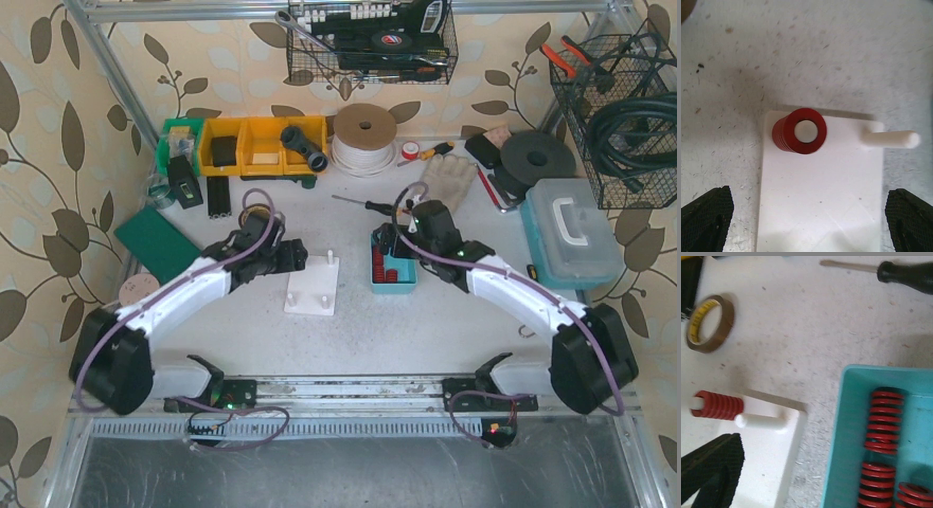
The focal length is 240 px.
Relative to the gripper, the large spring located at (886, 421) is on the right.
